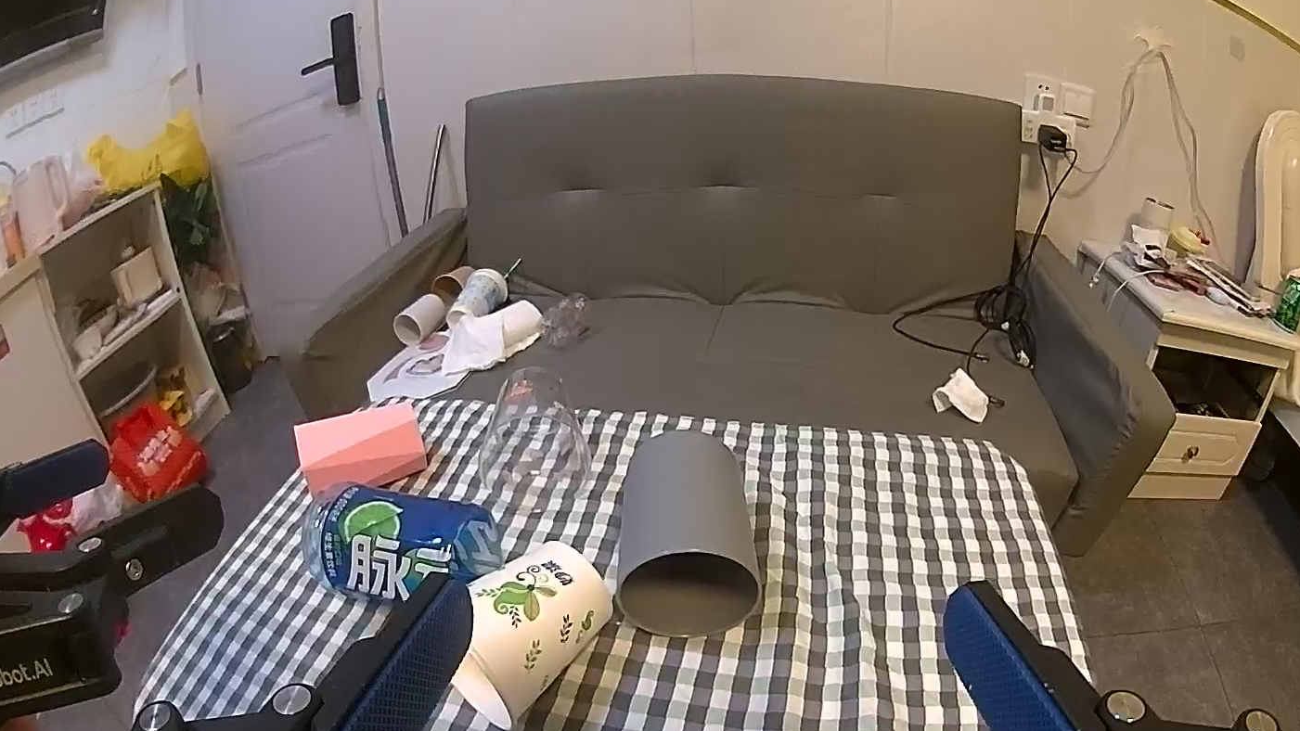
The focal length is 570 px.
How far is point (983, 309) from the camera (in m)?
1.021
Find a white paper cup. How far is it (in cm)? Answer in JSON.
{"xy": [537, 610], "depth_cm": 23.6}
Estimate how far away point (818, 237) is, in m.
1.034
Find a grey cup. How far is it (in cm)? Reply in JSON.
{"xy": [708, 522], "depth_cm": 26.5}
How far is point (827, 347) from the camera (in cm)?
94.8
